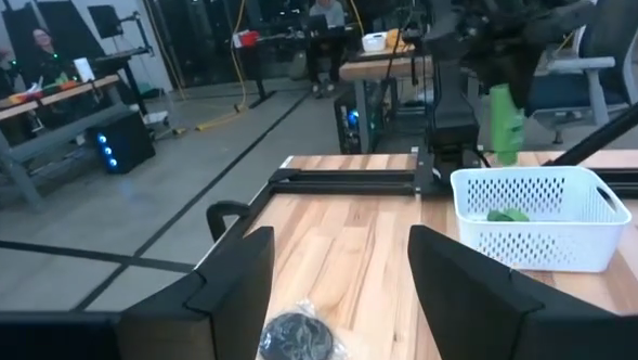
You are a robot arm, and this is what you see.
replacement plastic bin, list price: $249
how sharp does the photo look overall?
it's a bit soft and hazy, especially in the background.
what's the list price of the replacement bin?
$249
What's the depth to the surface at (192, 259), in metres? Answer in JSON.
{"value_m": 2.11}
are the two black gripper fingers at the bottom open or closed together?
they're open, with a wide gap between them.
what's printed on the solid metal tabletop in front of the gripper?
the tabletop is actually wood, not metal
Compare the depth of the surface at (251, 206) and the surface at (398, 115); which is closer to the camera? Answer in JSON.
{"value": "surface at (251, 206)"}
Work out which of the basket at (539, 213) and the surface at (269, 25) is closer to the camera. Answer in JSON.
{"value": "basket at (539, 213)"}
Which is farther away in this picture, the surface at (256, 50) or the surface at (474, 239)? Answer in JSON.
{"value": "surface at (256, 50)"}
